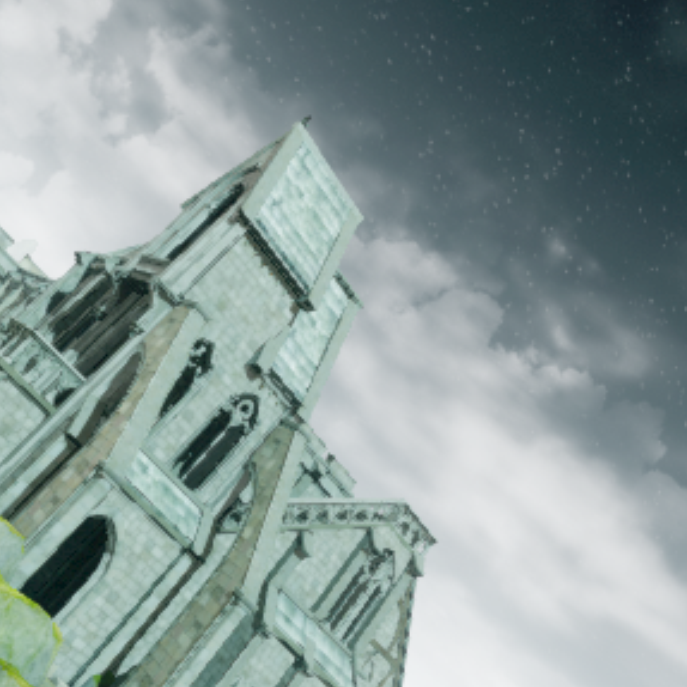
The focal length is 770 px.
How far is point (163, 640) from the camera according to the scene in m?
27.5

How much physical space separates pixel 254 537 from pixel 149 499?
4.00 meters

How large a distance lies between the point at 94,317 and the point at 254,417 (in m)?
8.42

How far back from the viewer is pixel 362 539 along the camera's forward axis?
37364 mm

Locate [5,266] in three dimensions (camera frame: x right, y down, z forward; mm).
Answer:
(-25739, -6274, 59341)

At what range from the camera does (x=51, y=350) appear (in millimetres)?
26841

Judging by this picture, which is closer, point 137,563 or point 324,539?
point 137,563

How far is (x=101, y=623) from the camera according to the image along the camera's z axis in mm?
28821

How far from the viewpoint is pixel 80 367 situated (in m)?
30.1

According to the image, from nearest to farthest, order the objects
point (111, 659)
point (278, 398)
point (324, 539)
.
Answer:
point (111, 659) → point (278, 398) → point (324, 539)

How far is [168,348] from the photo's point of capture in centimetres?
2652

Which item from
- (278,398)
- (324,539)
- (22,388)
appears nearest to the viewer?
(22,388)

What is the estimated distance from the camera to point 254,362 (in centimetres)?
3075

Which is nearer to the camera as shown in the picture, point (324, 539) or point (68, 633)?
point (68, 633)

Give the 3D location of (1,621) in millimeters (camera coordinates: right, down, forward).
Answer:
(-7238, 5695, 17712)

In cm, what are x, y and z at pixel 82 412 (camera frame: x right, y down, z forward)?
(-872, 210, 2677)

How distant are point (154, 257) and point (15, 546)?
12.3 meters

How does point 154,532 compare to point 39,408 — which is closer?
point 39,408

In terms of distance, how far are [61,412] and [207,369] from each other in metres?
5.52

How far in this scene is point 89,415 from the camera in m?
27.0

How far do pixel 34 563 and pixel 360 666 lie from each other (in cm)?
2516

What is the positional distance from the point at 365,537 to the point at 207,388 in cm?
1182

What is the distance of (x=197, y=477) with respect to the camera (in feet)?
110
